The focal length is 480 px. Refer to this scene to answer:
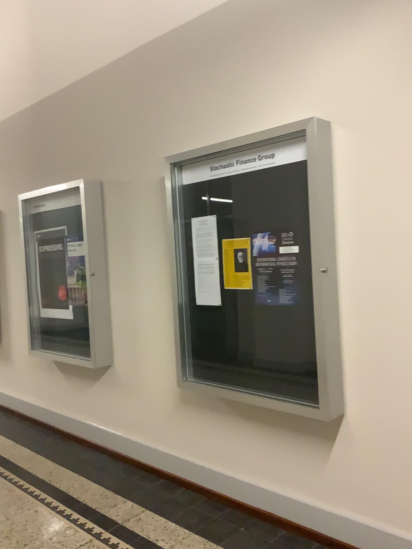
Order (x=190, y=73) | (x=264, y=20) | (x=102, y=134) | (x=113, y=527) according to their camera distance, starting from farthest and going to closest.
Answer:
(x=102, y=134) → (x=190, y=73) → (x=113, y=527) → (x=264, y=20)

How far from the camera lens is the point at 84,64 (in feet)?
12.6

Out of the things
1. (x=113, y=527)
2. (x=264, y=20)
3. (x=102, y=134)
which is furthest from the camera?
(x=102, y=134)

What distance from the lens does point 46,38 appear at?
4.21 metres

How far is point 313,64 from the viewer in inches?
95.5

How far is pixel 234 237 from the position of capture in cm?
279

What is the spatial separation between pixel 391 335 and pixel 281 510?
1220mm

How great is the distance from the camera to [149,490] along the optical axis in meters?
3.19

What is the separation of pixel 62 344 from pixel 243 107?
2.67 meters

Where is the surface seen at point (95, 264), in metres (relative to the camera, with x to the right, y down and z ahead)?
(-0.85, -0.08, 3.67)

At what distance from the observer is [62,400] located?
14.2 ft

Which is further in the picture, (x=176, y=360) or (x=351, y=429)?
(x=176, y=360)

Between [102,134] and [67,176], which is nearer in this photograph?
[102,134]

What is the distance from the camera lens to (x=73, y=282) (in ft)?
13.2

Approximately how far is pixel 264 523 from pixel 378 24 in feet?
8.79

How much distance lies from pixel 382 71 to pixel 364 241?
0.79 metres

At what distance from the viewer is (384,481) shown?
7.61 ft

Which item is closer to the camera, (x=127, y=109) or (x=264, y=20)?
(x=264, y=20)

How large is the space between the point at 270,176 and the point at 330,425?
4.43 ft

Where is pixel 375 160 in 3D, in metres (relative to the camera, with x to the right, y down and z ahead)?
(0.80, -0.54, 2.24)

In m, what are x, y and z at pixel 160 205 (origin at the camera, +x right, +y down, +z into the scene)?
(-0.31, -0.48, 3.30)

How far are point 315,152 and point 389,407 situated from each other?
1289 mm

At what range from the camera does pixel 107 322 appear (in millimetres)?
3774
